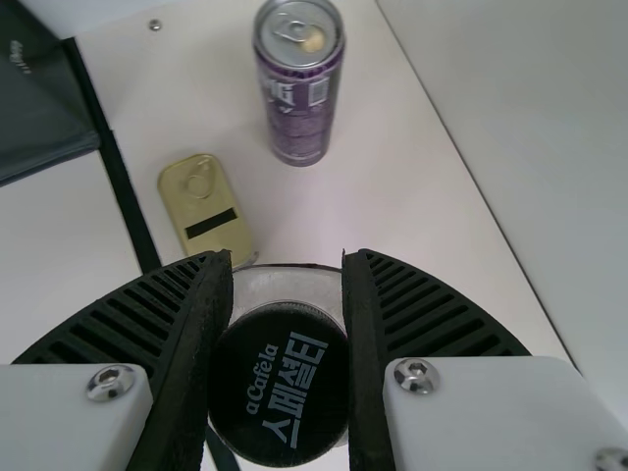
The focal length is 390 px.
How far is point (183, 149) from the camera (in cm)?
37.3
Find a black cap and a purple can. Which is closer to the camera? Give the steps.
Black cap: pixel (278, 380), depth: about 9.2 cm
Purple can: pixel (299, 34), depth: about 22.8 cm
Depths: 9.2 < 22.8
Closer: black cap
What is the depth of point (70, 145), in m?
0.358
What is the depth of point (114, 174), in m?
0.366
